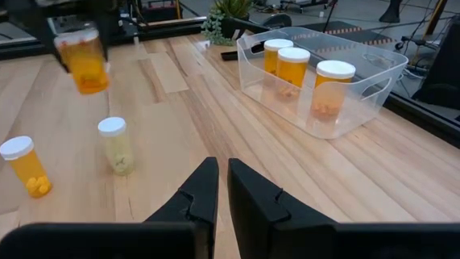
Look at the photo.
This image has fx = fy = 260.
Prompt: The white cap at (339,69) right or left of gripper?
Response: Right.

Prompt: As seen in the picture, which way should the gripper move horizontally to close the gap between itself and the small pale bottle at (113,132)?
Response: Left.

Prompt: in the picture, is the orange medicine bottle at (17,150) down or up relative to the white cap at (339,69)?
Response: Down.

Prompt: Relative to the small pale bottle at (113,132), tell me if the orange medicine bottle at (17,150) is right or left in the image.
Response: Left.

